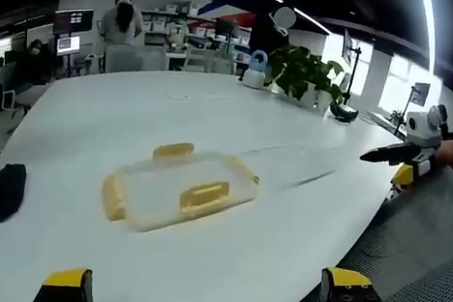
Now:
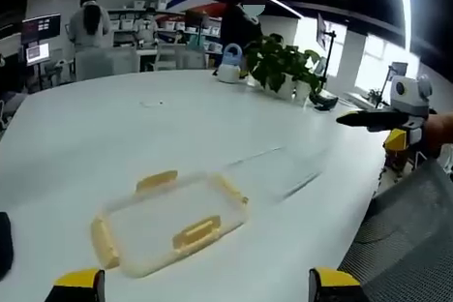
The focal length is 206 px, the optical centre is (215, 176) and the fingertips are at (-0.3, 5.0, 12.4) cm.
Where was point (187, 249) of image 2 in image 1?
[193, 210]
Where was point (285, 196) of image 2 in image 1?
[296, 184]
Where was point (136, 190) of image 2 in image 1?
[153, 156]
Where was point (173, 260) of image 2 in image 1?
[178, 221]
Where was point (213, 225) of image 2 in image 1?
[221, 190]
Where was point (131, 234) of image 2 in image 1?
[141, 193]
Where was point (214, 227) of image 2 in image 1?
[222, 194]
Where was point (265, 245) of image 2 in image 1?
[272, 222]
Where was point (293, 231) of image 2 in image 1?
[302, 215]
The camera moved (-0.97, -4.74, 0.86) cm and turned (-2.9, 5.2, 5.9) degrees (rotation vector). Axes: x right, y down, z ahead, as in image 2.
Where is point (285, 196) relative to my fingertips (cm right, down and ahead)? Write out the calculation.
Same point in image 1: (296, 184)
Lens distortion: small
Corrected for the turn = (296, 184) rotated by (2.9, -5.2, -5.9) degrees = (275, 166)
Shift in y = 166 - 196 = -30 px
Pixels from centre = 166 - 176 = -10 px
Depth = (focal length * move down - pixels from centre * move ahead) / shift = (206 * (-4.74) - (-10) * 0.86) / (-30) = (-976.44 - (-8.6)) / (-30) = -967.84 / (-30) = 32.3 cm
Right of the camera ≈ 11.3 cm
Down from the camera ≈ 3.3 cm
From the fingertips = (right, down, depth) - fingertips = (11.3, 3.3, 32.3) - (-0.3, 5.0, 12.4) = (11.6, -1.7, 19.9) cm
Between the fingers? no
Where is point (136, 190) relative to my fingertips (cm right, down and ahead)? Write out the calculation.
Same point in image 1: (153, 156)
Lens distortion: small
Corrected for the turn = (153, 156) rotated by (2.9, -5.2, -5.9) degrees = (129, 152)
Shift in y = 152 - 190 = -38 px
Pixels from centre = 152 - 176 = -24 px
Depth = (focal length * move down - pixels from centre * move ahead) / shift = (206 * (-4.74) - (-24) * 0.86) / (-38) = (-976.44 - (-20.64)) / (-38) = -955.8 / (-38) = 25.2 cm
Right of the camera ≈ -10.2 cm
Down from the camera ≈ 1.7 cm
From the fingertips = (right, down, depth) - fingertips = (-10.2, 1.7, 25.2) - (-0.3, 5.0, 12.4) = (-9.9, -3.3, 12.8) cm
Between the fingers? no
